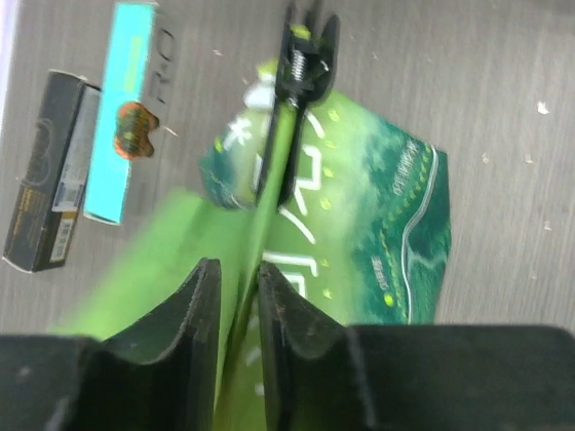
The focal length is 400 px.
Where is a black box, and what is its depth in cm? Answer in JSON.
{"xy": [51, 192], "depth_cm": 36.6}
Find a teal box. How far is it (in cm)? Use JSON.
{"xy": [142, 49], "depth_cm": 33.1}
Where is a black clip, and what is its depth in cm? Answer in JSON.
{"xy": [306, 60], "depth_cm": 15.0}
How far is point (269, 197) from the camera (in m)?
0.149
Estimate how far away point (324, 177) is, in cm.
18.0
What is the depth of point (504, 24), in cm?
28.0
